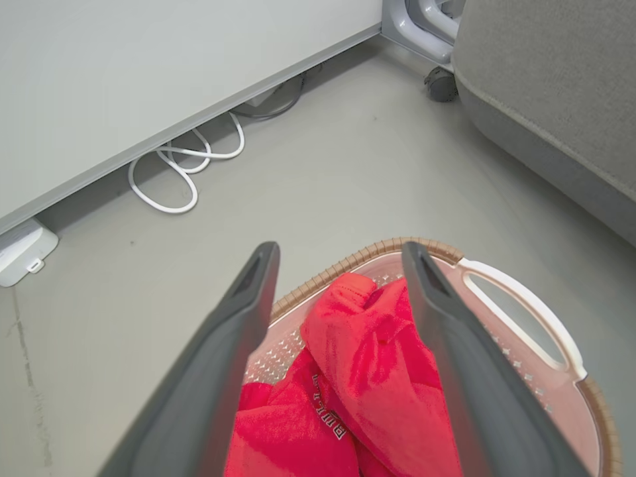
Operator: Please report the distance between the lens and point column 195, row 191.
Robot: 0.511m
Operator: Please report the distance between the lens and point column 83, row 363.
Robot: 0.407m
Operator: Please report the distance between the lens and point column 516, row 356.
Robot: 0.245m
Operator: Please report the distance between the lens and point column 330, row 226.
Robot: 0.462m
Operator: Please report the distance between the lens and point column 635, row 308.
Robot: 0.355m
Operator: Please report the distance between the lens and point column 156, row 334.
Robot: 0.414m
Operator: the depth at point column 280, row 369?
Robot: 0.297m
